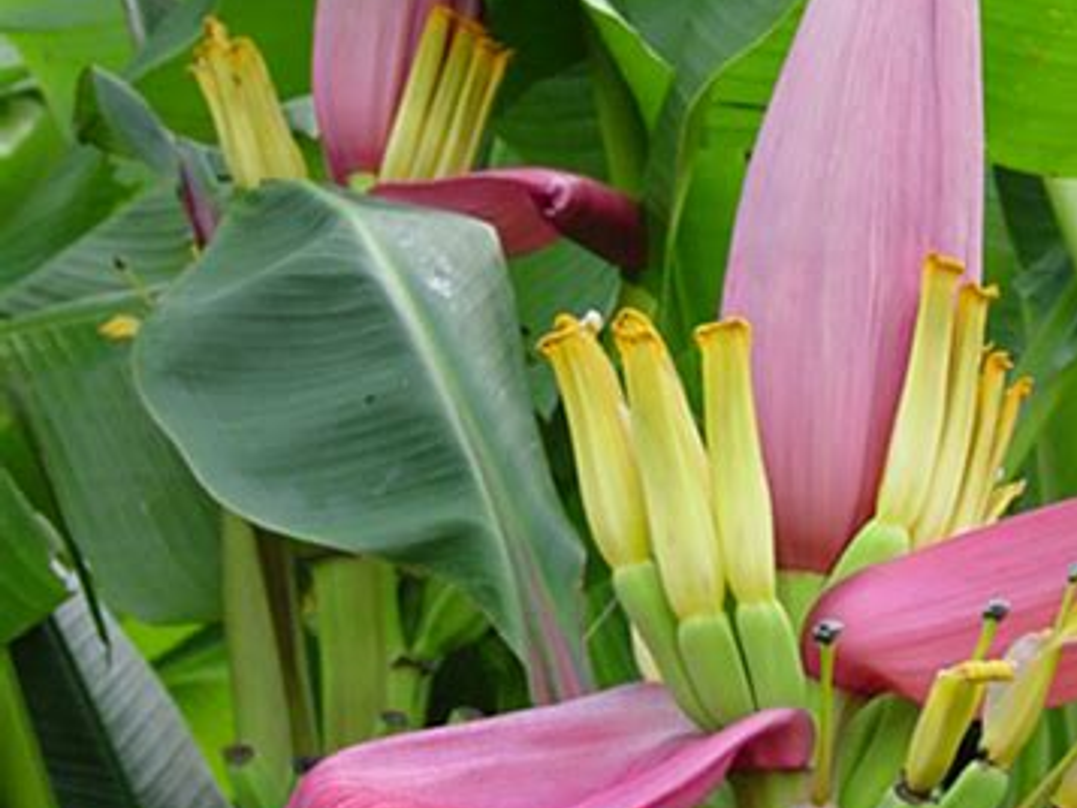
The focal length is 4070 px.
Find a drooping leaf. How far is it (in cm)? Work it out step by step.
Pixel: (369, 402)
Opposite edges: (218, 239), (574, 679)
Size in the image = sqrt((574 - 218)^2 + (679 - 239)^2) = 566 px
Actual size ≈ 14.5 cm
Distance = focal length * actual size / size in the image = 4070 * 14.5 / 566 = 104.3 cm
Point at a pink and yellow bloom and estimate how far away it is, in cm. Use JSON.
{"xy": [408, 79], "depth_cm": 119.3}
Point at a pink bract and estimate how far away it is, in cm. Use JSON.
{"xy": [864, 185], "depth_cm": 93.5}
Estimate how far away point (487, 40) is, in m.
1.200
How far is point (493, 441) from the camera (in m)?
1.047
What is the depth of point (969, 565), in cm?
88.6
